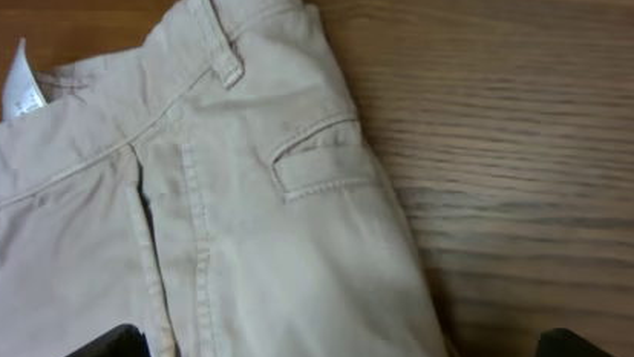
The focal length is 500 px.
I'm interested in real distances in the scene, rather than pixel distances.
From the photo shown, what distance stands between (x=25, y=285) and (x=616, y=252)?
27.1 cm

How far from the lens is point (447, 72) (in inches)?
9.17

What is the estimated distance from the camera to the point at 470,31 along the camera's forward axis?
0.233m

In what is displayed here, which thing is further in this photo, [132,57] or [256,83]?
[132,57]

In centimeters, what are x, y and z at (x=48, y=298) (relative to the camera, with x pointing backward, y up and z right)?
(-24.3, -5.7, -12.8)

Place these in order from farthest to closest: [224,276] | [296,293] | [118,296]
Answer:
[118,296] → [224,276] → [296,293]

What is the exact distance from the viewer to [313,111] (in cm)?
19.7

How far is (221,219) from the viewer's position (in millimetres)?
204

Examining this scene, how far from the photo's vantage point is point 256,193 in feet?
0.645

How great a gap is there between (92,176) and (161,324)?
0.083 m

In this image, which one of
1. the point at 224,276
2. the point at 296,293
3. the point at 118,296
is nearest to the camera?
the point at 296,293

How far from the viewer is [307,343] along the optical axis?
16.9 centimetres

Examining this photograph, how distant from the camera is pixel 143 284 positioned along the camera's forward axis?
0.741 ft

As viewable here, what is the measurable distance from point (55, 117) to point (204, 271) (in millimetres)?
120

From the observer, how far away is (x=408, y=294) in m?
0.172

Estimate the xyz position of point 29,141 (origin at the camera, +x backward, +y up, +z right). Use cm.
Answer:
(-25.5, 1.9, -14.4)

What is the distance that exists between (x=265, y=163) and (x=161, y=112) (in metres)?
0.070

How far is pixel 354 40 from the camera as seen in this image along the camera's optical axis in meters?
0.251

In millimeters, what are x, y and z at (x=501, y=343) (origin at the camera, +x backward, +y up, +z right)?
(-208, -70, 79)

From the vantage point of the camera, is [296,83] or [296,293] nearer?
[296,293]

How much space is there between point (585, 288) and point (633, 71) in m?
0.096

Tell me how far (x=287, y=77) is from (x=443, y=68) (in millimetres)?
79

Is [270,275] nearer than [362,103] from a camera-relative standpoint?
Yes
